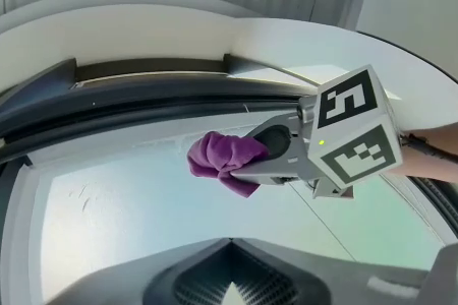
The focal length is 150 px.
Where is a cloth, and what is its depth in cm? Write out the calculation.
Location: (222, 160)
Endpoints: (218, 180), (237, 137)
Size in the image = √((237 − 218)² + (180 − 137)²) = 47 px
Physical size ≈ 6.4 cm
Distance from the camera = focal length × physical size ÷ size in the image = 150 × 6.4 ÷ 47 = 20.4 cm
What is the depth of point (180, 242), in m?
0.155
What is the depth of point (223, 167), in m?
0.201
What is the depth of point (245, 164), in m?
0.194
